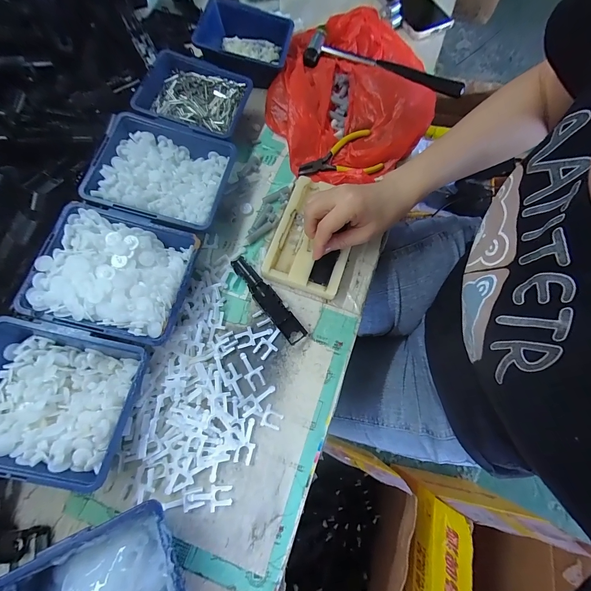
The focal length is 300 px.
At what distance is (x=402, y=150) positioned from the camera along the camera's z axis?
1.308 ft

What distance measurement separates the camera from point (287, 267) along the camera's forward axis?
1.145 feet

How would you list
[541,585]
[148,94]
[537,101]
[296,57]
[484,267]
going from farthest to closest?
[541,585] > [296,57] > [148,94] > [537,101] > [484,267]

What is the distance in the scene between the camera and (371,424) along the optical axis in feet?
1.388

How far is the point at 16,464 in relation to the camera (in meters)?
0.249

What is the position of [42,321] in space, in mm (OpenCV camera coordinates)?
(-233, 24, 275)

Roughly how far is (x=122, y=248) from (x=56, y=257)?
0.058 metres

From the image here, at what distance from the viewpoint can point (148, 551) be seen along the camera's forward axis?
25.3cm

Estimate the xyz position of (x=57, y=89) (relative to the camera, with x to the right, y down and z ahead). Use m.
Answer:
(-0.304, -0.263, 0.381)

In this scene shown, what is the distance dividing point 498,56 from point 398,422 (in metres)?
2.108

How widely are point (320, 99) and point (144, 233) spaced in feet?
1.000

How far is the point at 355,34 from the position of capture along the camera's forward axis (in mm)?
451

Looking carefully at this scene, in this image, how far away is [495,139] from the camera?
1.118 ft

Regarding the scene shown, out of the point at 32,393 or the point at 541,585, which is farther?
the point at 541,585

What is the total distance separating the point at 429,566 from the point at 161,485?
24.25 inches

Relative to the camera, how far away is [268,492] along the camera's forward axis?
28.7 cm

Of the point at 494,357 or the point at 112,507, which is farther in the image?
the point at 112,507

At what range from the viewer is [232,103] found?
39.3 centimetres

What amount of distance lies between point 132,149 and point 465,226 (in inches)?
17.54

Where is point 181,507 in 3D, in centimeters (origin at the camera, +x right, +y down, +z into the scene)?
(-10.7, 19.9, 28.1)

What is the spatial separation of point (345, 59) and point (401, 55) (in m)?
0.091

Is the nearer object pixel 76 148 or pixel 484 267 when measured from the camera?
pixel 484 267

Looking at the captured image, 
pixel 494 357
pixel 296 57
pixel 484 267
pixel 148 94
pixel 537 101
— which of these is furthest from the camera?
pixel 296 57
